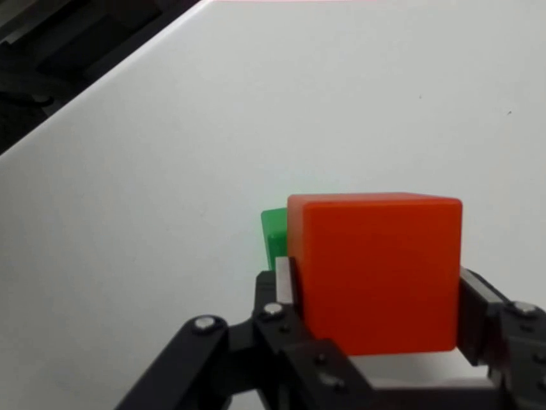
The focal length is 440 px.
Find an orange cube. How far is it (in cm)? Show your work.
Position in the image: (374, 242)
Edge pixels: (298, 274), (458, 274)
Apparent size = 458 - 298 = 160 px
Real size ≈ 5.3 cm
Depth = focal length × real size / apparent size = 440 × 5.3 / 160 = 14.6 cm
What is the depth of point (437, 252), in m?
0.14
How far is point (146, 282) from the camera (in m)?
0.23
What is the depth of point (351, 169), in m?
0.23
